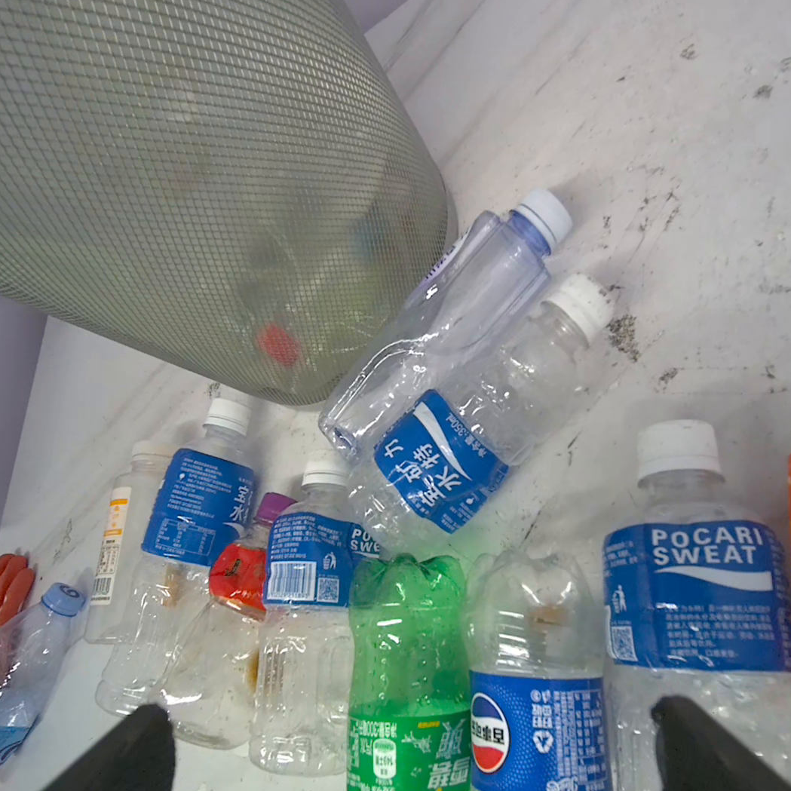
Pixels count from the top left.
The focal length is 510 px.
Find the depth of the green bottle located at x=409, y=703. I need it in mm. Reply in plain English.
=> The distance between the lens and the green bottle located at x=409, y=703 is 227 mm.
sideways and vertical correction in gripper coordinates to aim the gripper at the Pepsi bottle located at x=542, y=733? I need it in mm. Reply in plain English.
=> The in-plane displacement from the gripper axis to the Pepsi bottle located at x=542, y=733 amounts to 53 mm to the right and 95 mm down.
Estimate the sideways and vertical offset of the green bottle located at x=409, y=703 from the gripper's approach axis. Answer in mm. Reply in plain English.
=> To line the gripper up with the green bottle located at x=409, y=703 in its own frame, it should move 3 mm to the right and 115 mm down.
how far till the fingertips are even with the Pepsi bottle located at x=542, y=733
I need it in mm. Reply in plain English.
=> Along where the gripper points, the separation between its tips and the Pepsi bottle located at x=542, y=733 is 63 mm.
